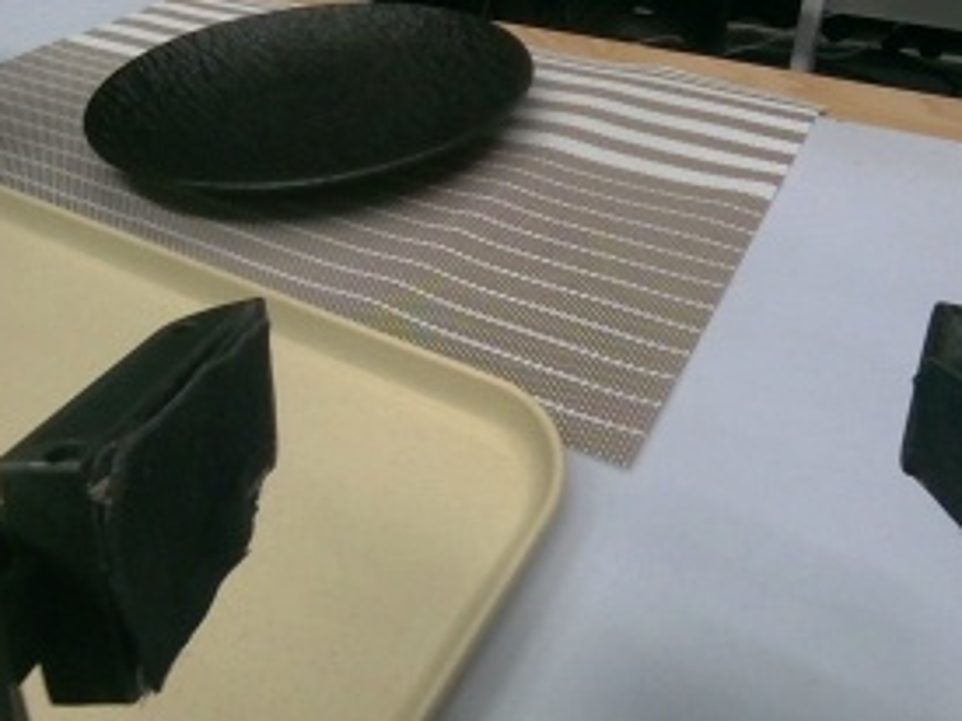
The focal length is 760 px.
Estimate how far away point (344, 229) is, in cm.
30.1
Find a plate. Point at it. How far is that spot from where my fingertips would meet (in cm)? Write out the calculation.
Where the fingertips would meet: pixel (572, 344), depth ≈ 11.2 cm
Plate: pixel (341, 92), depth ≈ 38.2 cm
Ahead = object depth − fingertip depth = 38.2 − 11.2 = 27.0 cm
Right of the fingertips ≈ -9.5 cm
Down from the fingertips ≈ -11.1 cm
Distance = √(ahead² + right² + down²) = √(27.0² + (-9.5)² + (-11.1)²) = 30.7 cm
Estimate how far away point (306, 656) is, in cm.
16.8
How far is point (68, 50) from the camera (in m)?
0.468
